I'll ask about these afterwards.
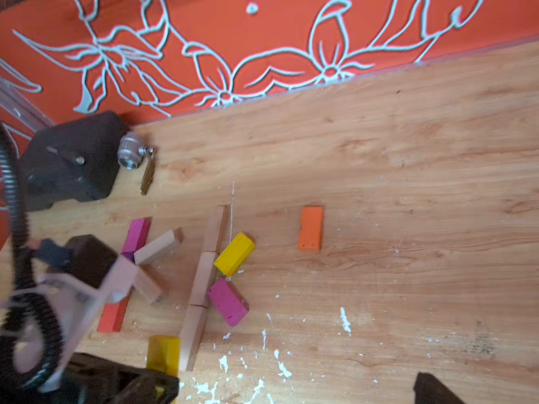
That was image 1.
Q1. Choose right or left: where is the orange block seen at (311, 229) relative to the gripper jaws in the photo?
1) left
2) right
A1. 2)

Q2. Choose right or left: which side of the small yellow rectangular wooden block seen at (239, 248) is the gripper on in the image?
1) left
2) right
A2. 2)

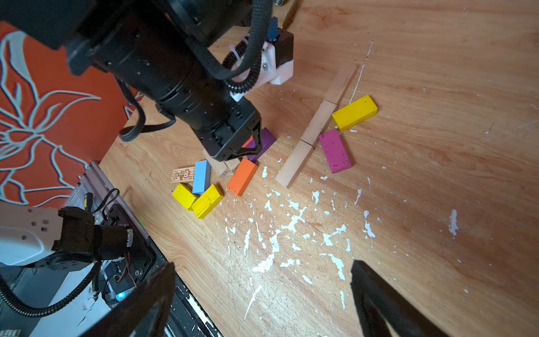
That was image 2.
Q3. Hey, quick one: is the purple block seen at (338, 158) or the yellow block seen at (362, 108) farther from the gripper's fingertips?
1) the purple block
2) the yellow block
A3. 2)

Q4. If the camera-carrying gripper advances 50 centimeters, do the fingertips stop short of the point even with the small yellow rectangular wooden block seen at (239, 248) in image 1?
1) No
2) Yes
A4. 1)

